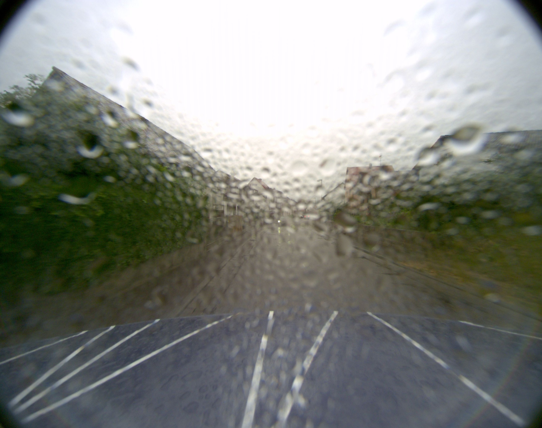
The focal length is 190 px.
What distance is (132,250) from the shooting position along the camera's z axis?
378 cm

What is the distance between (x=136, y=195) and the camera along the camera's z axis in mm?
4329

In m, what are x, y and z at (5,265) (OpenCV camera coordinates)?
(-3.51, 0.64, 2.50)

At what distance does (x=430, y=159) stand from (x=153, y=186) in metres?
22.9

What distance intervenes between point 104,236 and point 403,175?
35547mm

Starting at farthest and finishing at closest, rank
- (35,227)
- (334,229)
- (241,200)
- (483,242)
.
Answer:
1. (241,200)
2. (334,229)
3. (483,242)
4. (35,227)

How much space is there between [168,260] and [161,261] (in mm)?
291

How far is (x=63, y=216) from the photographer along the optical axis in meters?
2.59

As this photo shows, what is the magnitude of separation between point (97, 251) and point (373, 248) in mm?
10040

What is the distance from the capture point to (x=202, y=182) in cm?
1477

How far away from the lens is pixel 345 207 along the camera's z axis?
1528 inches

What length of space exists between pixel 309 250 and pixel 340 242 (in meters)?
3.38

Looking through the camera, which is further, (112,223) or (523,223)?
(523,223)

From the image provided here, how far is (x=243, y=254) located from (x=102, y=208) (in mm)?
5855

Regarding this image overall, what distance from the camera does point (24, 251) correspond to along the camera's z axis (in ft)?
8.28

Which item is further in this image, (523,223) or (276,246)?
(276,246)

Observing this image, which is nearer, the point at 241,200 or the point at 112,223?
the point at 112,223

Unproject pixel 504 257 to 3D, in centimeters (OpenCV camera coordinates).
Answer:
(616, 110, 506)

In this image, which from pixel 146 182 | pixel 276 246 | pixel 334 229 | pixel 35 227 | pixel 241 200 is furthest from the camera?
pixel 241 200

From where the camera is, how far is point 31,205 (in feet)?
8.10

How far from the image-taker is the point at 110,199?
3.38m

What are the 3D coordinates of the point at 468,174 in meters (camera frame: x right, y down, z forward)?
(14.35, -3.04, 13.92)

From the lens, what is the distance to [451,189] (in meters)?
6.75
